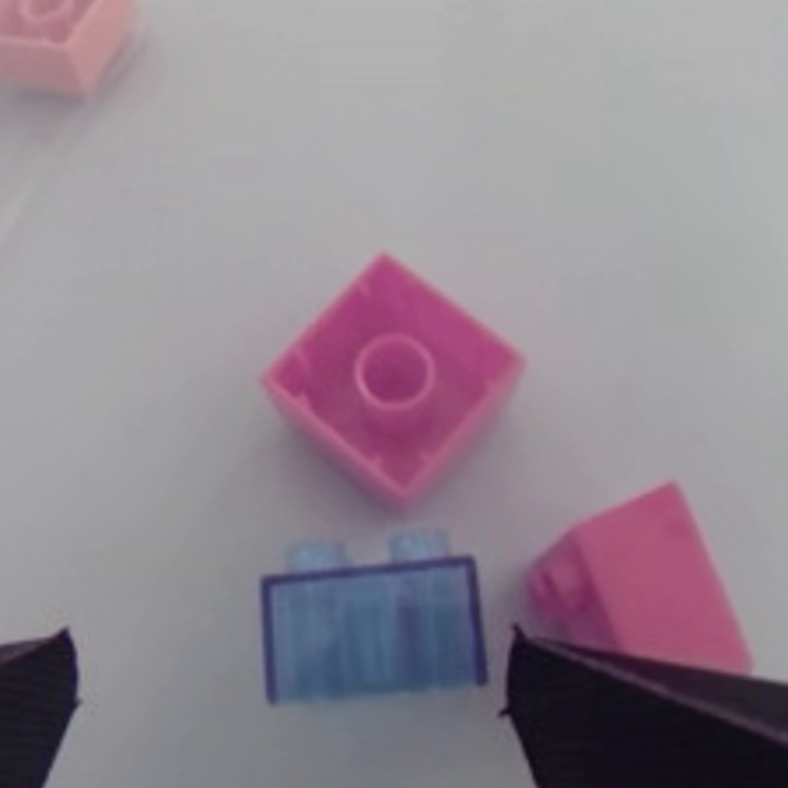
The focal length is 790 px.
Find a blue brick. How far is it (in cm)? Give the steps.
Pixel: (376, 628)
Endpoints: (265, 627), (481, 605)
Size in the image = sqrt((481 - 265)^2 + (627 - 605)^2) = 217 px
Physical size ≈ 3.1 cm
Distance from the camera = focal length * physical size / size in the image = 790 * 3.1 / 217 = 11.3 cm
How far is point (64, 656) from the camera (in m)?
0.100
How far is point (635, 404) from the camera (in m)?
0.142
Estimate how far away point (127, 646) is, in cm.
14.4
